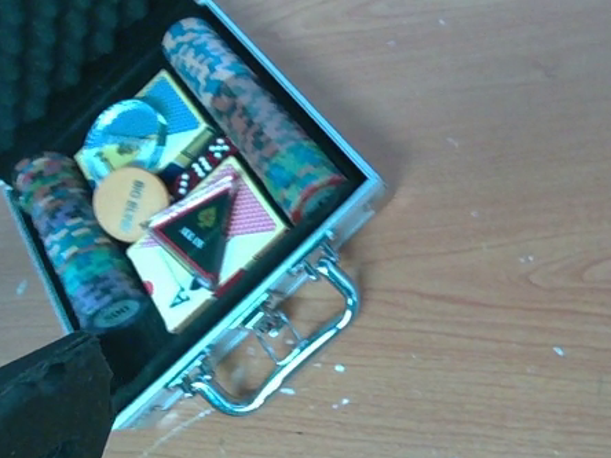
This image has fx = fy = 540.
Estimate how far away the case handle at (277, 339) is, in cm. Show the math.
Physical size ~ 3.5 cm
Endpoints: (259, 320), (302, 365)
Size in pixels = sqrt((302 - 259)**2 + (365 - 320)**2) = 62 px
Depth = focal length * physical size / size in pixels = 540 * 3.5 / 62 = 30.5 cm
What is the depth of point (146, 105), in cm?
36.4
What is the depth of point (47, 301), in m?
0.383
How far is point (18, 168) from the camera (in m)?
0.364
